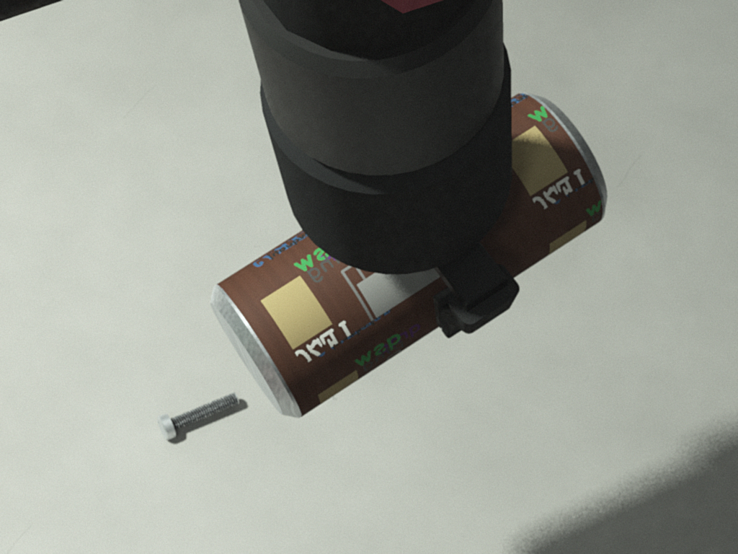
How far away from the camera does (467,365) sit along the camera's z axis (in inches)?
30.52

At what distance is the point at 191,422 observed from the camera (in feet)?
2.440

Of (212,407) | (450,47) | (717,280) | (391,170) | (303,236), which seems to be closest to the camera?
(450,47)

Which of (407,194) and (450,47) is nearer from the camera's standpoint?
(450,47)

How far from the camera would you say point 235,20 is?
89.1 centimetres

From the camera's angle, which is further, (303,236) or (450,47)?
(303,236)

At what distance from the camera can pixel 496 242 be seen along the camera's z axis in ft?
1.812

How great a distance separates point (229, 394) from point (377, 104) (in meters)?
0.359

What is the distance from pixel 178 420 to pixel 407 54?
0.376 meters

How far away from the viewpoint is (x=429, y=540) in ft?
2.372

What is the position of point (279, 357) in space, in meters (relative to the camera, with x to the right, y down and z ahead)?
(-0.029, 0.026, 0.537)

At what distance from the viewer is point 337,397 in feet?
2.498

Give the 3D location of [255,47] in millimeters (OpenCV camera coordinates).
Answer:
(-29, -58, 419)

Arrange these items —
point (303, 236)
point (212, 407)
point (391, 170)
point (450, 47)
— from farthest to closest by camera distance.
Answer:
point (212, 407) > point (303, 236) > point (391, 170) > point (450, 47)

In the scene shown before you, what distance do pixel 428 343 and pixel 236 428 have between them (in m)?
0.101

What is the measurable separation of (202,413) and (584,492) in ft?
0.571

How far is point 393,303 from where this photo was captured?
545mm

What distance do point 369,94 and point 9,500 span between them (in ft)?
1.250

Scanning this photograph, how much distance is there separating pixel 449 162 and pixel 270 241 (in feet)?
1.200

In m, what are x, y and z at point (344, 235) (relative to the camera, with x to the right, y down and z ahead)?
(-0.007, -0.012, 0.483)

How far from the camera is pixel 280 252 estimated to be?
21.81 inches

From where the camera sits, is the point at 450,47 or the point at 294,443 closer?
the point at 450,47

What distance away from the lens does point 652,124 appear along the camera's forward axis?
0.865 meters
